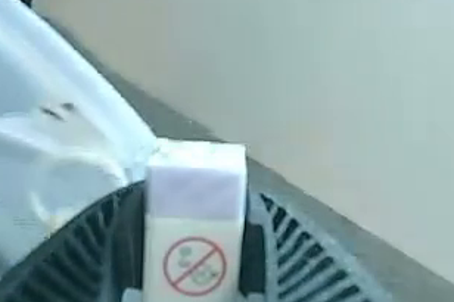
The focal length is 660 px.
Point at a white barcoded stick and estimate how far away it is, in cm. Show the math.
Position in the image: (196, 180)
Endpoints: (143, 283), (237, 286)
Apparent span = sqrt((237 - 143)^2 + (286 - 283)^2) = 94 px
Real span: about 1.6 cm
Distance from the camera = focal length * real span / apparent span = 660 * 1.6 / 94 = 11.2 cm
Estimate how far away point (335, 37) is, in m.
0.57
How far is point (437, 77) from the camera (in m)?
0.52
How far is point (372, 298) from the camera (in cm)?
9.4
